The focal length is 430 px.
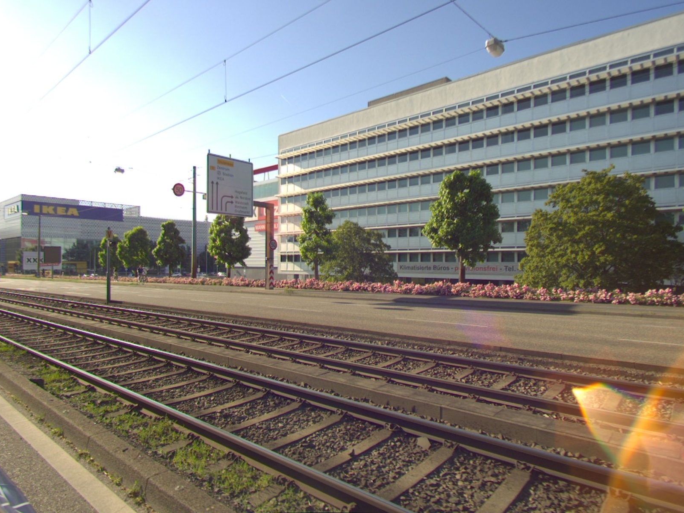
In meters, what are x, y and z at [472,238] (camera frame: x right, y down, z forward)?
(6.67, -0.88, 22.20)

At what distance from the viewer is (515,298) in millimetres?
20558

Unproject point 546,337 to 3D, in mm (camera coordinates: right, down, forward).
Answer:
(4514, 1743, 9647)

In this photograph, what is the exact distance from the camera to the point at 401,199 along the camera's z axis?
59968 millimetres

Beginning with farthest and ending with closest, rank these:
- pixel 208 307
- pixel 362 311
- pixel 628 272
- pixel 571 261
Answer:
pixel 628 272
pixel 571 261
pixel 208 307
pixel 362 311

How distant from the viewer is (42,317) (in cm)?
1396

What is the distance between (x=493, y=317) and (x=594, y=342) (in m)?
4.65

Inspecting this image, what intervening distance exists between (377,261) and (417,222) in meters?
11.1

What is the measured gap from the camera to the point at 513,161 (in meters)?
50.3

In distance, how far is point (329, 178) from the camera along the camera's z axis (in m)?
68.9

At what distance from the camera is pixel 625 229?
29398 mm

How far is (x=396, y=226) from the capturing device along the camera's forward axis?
2315 inches

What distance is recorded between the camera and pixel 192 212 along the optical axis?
138 feet

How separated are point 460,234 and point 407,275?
122 feet

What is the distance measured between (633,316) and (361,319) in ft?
30.6

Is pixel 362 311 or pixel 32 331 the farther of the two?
pixel 362 311

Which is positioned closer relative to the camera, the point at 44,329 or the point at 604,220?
the point at 44,329

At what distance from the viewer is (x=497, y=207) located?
22.9m

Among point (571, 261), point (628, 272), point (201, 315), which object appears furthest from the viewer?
point (628, 272)

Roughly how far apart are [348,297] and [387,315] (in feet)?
28.8

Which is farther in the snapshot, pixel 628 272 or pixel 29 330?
pixel 628 272

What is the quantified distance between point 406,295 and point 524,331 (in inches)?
512

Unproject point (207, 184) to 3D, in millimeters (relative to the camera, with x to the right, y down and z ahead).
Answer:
(-8055, -4179, 25111)
